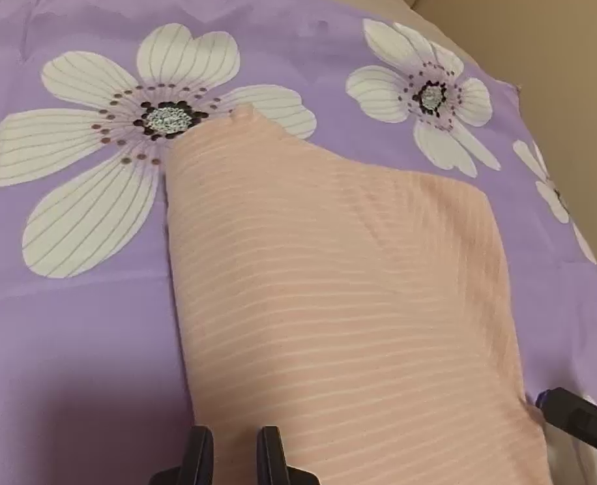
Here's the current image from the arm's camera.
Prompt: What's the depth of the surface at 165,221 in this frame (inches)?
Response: Roughly 8.2 in from the viewpoint.

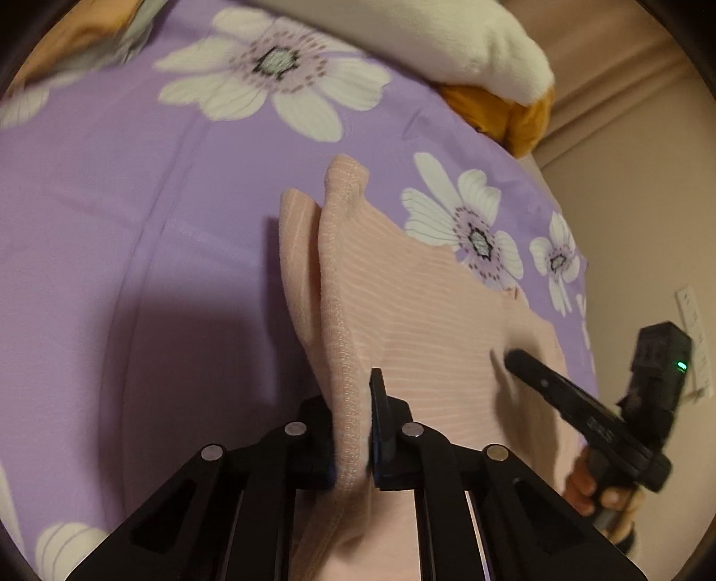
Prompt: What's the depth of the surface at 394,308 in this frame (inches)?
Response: Roughly 5.8 in from the viewpoint.

